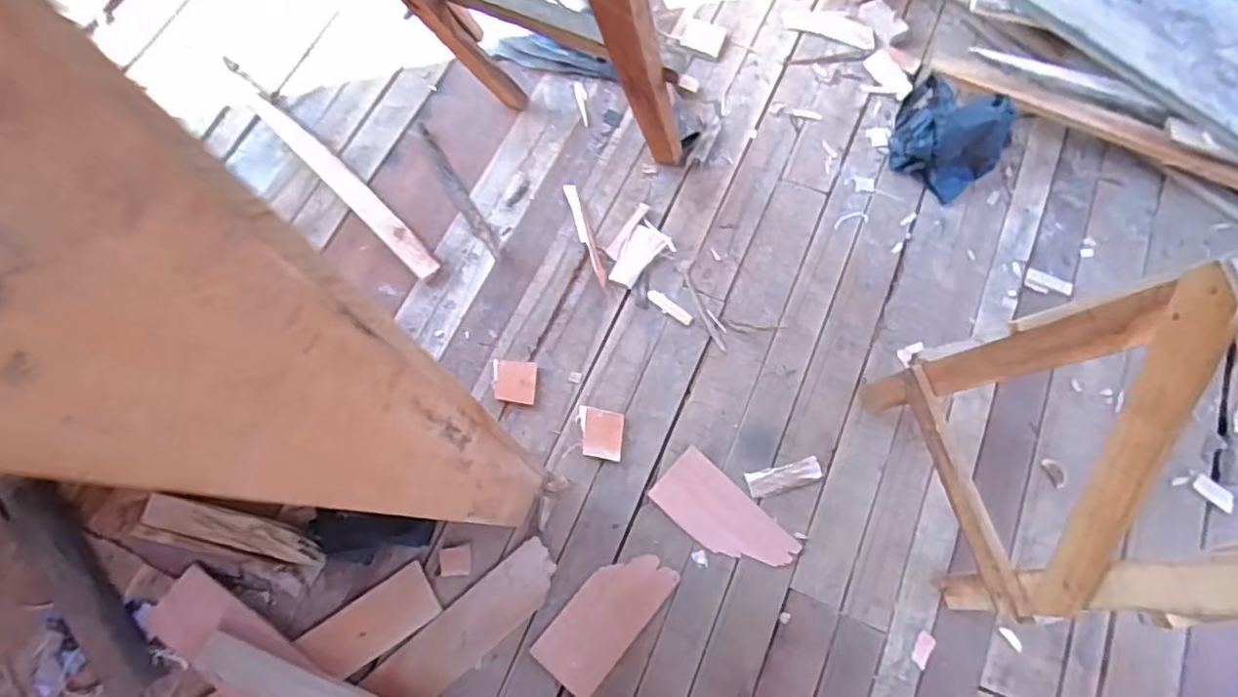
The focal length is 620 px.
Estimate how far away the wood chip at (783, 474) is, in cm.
106.7
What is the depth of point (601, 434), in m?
1.08
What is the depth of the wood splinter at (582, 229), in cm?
120.4
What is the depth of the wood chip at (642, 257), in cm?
118.7
